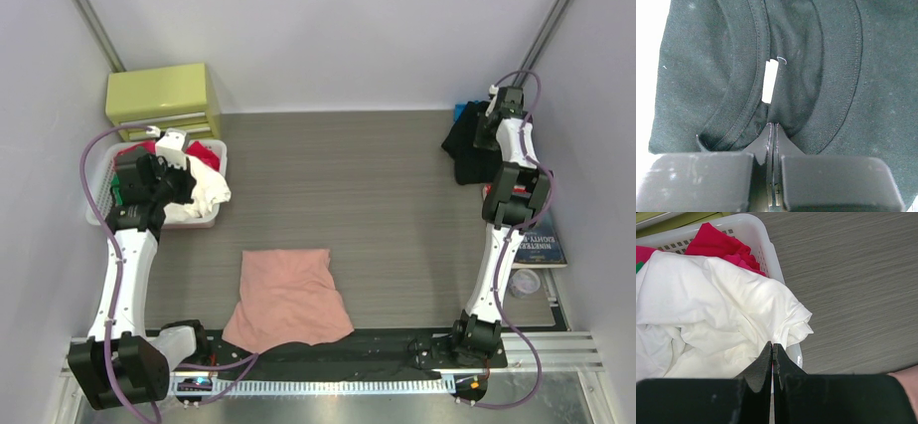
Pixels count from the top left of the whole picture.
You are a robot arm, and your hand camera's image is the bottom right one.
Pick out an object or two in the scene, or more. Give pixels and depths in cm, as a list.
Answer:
- red cloth (718,246): 30.7 cm
- white cloth (708,301): 22.6 cm
- white basket (760,231): 29.3 cm

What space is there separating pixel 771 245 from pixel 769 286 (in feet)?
0.239

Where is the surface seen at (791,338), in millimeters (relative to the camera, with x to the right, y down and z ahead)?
(19, 26, 247)

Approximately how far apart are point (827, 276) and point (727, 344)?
0.797 ft

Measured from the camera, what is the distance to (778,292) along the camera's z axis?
0.255m

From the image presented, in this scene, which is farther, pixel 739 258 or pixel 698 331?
pixel 739 258

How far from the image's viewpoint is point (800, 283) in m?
0.385

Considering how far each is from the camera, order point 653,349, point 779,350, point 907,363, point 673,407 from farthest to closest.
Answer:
point 907,363
point 653,349
point 779,350
point 673,407

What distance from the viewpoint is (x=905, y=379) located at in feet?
1.060

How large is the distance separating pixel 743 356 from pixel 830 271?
0.781ft

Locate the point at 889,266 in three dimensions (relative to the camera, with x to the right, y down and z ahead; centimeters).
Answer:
(22.5, -10.2, 38.8)

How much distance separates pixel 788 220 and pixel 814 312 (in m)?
0.205

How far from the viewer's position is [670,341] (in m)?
0.255

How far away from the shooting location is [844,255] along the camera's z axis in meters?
0.395

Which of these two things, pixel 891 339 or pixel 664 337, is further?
pixel 891 339

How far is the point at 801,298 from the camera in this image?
37.8 cm

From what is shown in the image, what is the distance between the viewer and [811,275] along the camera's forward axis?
0.388 m

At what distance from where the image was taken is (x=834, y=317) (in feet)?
1.209
